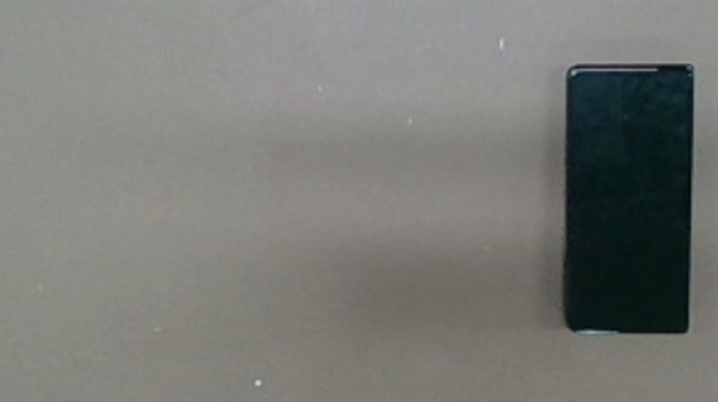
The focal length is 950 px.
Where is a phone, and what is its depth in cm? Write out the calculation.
Location: (628, 111)
Edges: (626, 332), (630, 67)
Apparent size = sqrt((630 - 626)^2 + (332 - 67)^2) = 265 px
Physical size: about 15.5 cm
Depth = focal length * physical size / apparent size = 950 * 15.5 / 265 = 55.6 cm
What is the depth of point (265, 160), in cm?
56.0
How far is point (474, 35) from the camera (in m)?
0.550
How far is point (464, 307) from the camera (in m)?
0.568
